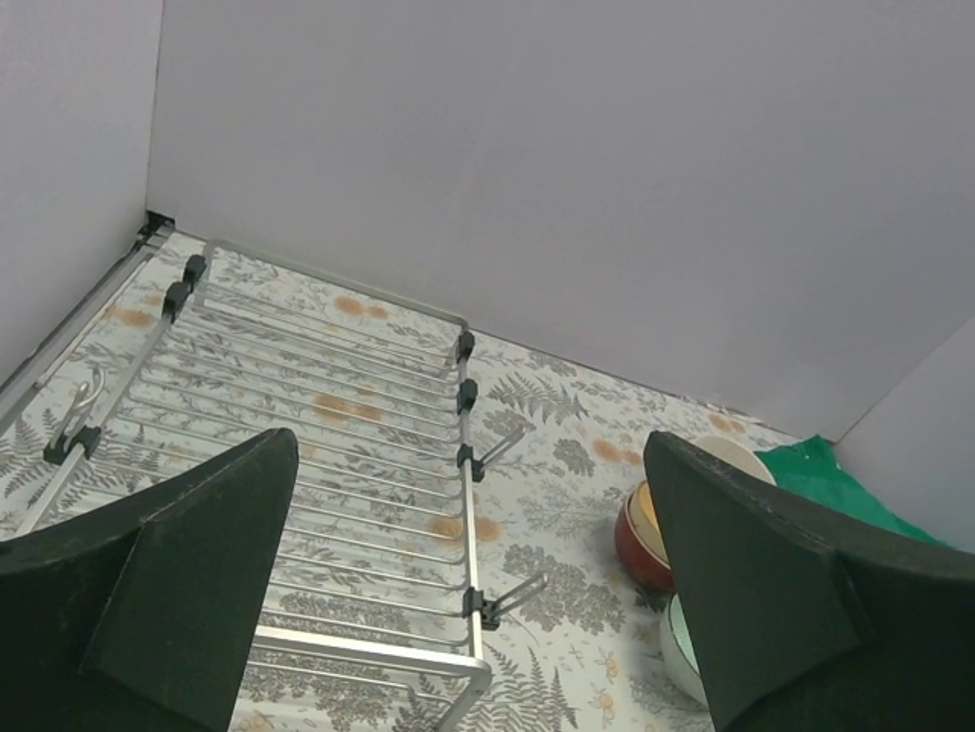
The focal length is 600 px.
1. Would moving the gripper 130 millimetres in its pointing direction leave it still before the rack at (x=377, y=613)?
Options: No | Yes
No
2. Should you shift left or right to be lined up with the rack at (x=377, y=613)?
Options: left | right
left
